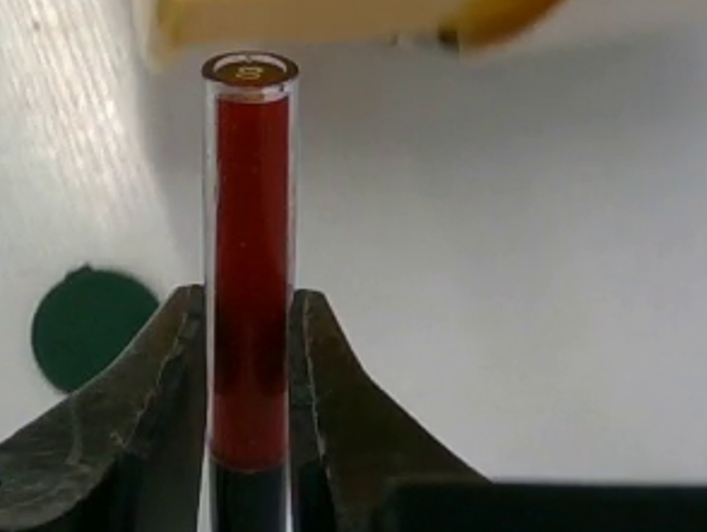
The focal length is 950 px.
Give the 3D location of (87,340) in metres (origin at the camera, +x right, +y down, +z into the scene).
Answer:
(-0.104, 0.029, 0.366)

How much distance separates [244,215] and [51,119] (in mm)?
266

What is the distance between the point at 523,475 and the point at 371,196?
5.37 inches

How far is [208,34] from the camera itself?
0.809 feet

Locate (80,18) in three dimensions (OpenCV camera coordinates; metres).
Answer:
(-0.112, -0.102, 0.374)

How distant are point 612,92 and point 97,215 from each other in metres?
0.236

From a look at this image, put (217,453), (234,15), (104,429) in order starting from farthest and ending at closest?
(234,15)
(217,453)
(104,429)

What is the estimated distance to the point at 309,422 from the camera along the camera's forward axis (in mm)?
93

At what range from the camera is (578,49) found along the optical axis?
431mm

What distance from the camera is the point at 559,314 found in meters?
0.425

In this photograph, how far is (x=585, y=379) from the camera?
42.7 centimetres

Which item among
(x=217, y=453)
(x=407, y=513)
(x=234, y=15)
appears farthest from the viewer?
(x=234, y=15)

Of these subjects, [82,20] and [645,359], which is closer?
[82,20]

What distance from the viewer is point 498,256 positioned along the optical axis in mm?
418

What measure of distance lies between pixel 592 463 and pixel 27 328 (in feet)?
0.811

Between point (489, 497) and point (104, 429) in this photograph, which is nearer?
point (489, 497)

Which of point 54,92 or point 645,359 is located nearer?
point 54,92

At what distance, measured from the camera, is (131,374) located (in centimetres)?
10.4

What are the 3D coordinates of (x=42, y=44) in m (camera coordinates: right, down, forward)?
(-0.127, -0.090, 0.370)

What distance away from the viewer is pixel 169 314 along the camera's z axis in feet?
0.422

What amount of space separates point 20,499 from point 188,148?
1.066 ft

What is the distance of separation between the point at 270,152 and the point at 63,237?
10.38 inches

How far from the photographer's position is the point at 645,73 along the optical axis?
0.440 metres
